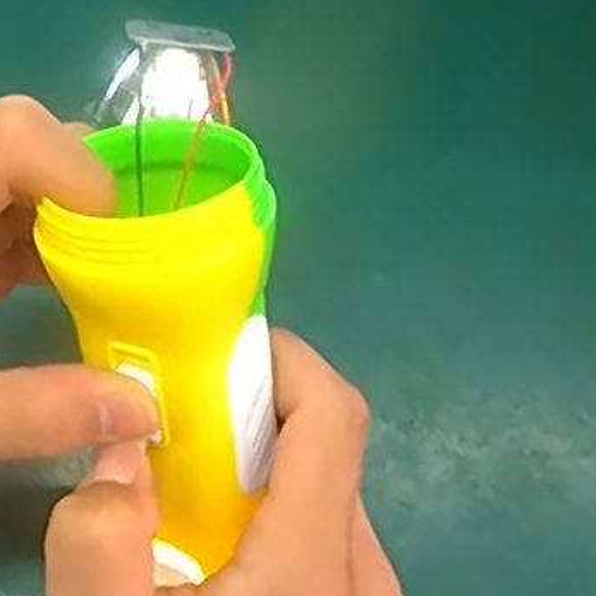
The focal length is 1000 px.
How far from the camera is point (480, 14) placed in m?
0.398

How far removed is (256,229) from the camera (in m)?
0.205

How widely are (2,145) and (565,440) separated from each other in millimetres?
236

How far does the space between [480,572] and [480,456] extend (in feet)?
0.122

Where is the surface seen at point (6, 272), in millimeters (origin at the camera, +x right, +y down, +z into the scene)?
(-77, -7, 258)

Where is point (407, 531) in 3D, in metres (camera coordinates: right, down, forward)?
(0.035, 0.075, 0.341)

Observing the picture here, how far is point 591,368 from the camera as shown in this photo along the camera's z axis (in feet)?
1.208

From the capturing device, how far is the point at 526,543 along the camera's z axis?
34.4cm

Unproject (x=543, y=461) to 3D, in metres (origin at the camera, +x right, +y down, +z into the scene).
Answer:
(0.081, 0.054, 0.355)

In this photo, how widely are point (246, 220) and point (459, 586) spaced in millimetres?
183

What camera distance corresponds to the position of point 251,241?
0.205 m

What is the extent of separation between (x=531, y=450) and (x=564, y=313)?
0.052m

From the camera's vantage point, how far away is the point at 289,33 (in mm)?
391

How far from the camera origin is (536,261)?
377mm

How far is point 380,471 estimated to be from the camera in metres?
0.345

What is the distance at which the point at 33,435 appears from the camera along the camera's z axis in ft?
0.710
